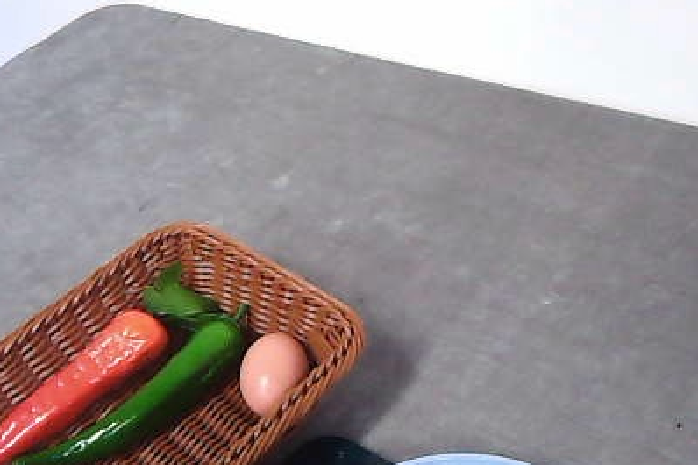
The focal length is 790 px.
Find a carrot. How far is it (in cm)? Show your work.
Pixel: (76, 385)
Edges: (53, 376), (84, 412)
Size in pixels = √((84 - 53)² + (412 - 376)²) = 48 px
Actual size ≈ 3.0 cm
Distance = focal length × actual size / size in pixels = 790 × 3.0 / 48 = 49.4 cm
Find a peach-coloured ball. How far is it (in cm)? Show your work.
Pixel: (274, 374)
Edges: (243, 402), (296, 341)
Size in pixels = √((296 - 243)² + (402 - 341)²) = 81 px
Actual size ≈ 4.9 cm
Distance = focal length × actual size / size in pixels = 790 × 4.9 / 81 = 47.8 cm
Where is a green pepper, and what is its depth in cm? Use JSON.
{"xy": [149, 404], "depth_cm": 47.7}
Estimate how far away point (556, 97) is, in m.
0.717
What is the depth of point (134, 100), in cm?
82.4
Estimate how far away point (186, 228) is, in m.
0.559
